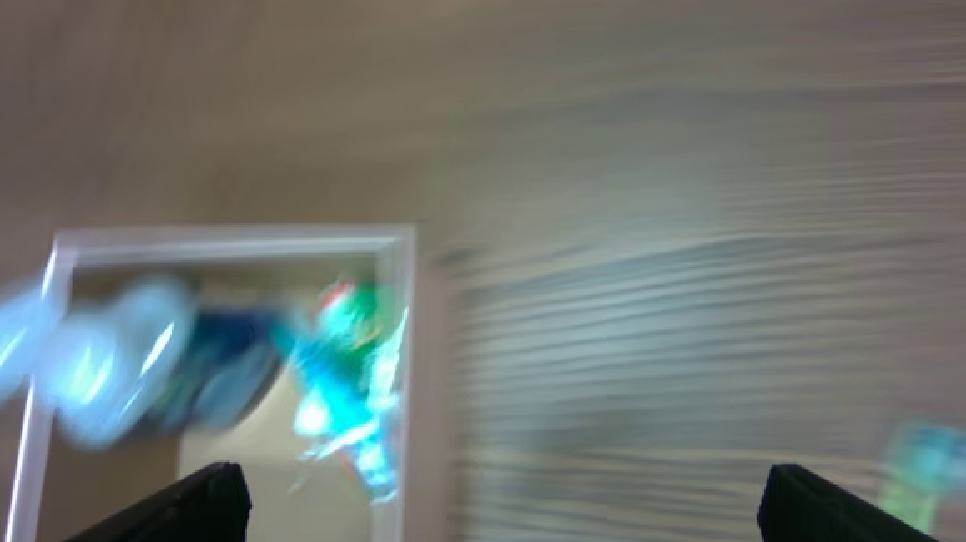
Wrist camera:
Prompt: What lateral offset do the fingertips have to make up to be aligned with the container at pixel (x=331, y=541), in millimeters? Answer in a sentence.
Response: I need to move sideways to line up with the container at pixel (x=331, y=541), and the move is 100 mm left.

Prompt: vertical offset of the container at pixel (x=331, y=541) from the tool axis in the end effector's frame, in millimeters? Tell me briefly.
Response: You'd move 196 mm down.

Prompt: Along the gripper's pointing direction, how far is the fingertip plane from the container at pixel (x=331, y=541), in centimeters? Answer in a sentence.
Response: Along where the gripper points, the separation between its tips and the container at pixel (x=331, y=541) is 16.1 cm.

